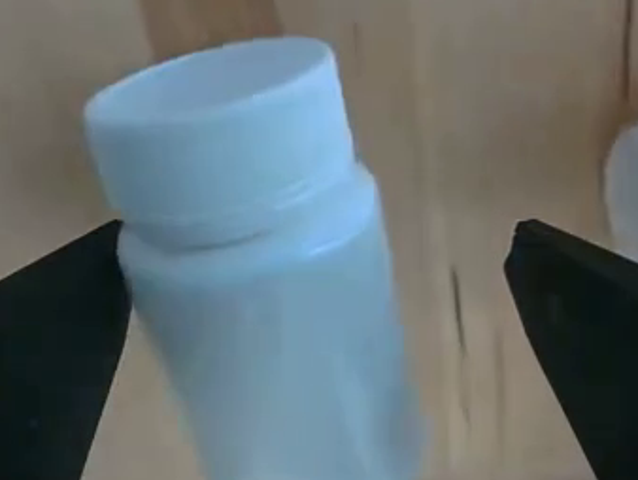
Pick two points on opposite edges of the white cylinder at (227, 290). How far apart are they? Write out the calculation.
Real span: about 3.8 cm
Edge pixels: (138, 315), (388, 248)
Span in the image = sqrt((388 - 138)^2 + (315 - 248)^2) = 259 px
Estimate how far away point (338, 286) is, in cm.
8.5
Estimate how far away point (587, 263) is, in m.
0.086
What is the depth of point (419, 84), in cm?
13.4
